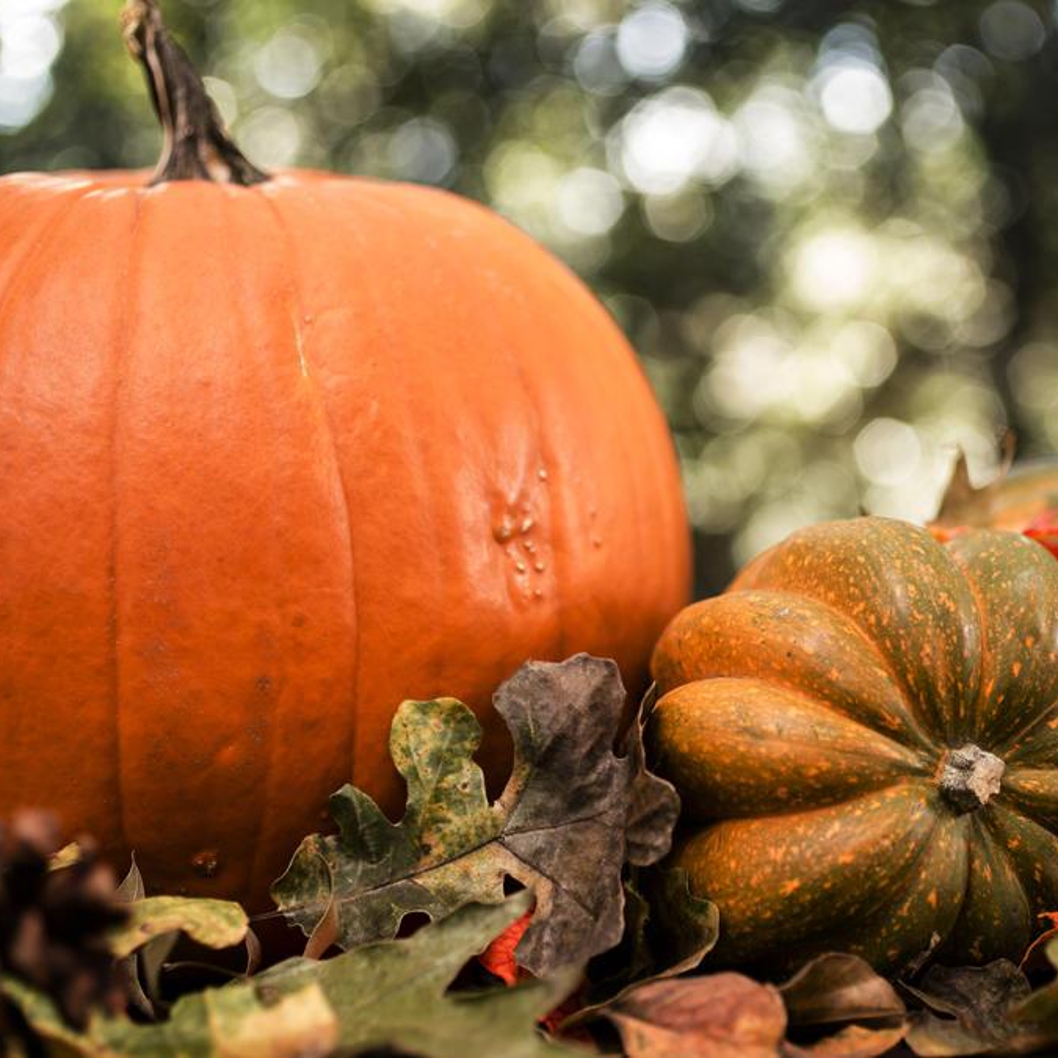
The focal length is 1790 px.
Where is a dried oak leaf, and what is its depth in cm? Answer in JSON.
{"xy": [505, 836], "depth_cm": 50.9}
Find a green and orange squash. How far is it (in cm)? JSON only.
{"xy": [880, 743], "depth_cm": 49.7}
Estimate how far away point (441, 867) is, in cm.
50.5
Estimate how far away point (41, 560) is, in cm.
52.5
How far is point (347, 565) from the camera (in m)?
0.547
